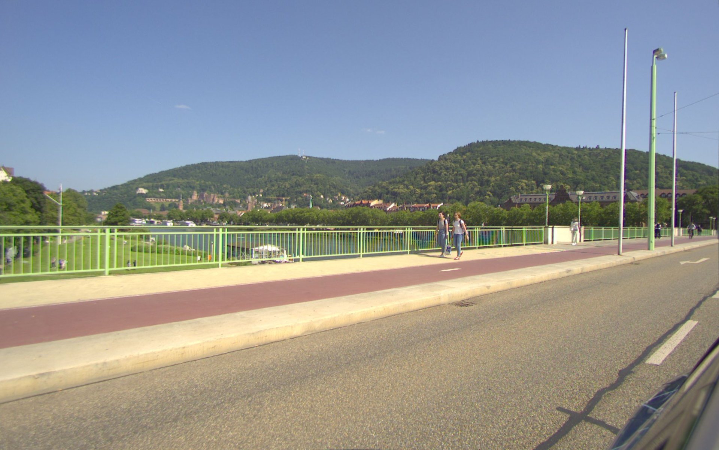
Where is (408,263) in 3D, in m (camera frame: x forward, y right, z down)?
(11.37, 1.65, 1.25)

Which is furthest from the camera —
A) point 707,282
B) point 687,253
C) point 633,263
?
point 687,253

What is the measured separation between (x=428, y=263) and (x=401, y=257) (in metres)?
1.71

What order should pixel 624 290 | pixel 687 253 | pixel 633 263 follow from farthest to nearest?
pixel 687 253 > pixel 633 263 > pixel 624 290

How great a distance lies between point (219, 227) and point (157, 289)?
3000mm

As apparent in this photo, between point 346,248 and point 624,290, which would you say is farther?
point 346,248

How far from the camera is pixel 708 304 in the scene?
277 inches

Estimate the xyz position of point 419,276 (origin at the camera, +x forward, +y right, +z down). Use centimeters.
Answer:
(895, 155, 129)

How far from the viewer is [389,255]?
1344 cm

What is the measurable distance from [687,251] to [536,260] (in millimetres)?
15656

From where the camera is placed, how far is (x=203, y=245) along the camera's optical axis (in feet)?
30.6

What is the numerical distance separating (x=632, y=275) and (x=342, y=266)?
882cm

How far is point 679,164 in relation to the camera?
80.8 feet

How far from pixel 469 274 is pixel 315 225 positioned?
4.71m

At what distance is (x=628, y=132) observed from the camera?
55.6 feet

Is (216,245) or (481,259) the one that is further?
(481,259)

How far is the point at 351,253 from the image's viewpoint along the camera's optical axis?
12.5m

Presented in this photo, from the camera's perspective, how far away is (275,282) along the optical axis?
25.4 ft

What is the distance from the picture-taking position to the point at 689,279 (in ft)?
34.2

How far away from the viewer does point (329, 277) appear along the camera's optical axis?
27.5 feet

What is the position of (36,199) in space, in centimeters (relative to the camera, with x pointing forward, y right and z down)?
(7614, -6515, -421)

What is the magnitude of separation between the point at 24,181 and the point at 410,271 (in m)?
97.0

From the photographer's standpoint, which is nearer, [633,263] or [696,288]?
[696,288]
